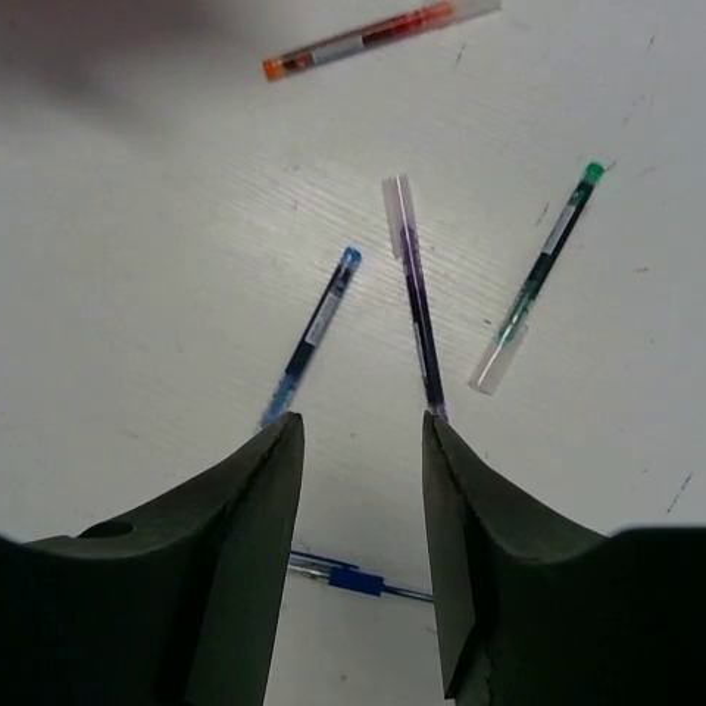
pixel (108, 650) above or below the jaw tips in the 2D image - Below.
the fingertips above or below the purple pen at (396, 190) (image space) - Below.
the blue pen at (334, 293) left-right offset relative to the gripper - Left: 23 mm.
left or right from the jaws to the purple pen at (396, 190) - Right.
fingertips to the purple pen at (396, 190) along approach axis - 201 mm.
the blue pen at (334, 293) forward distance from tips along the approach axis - 149 mm.
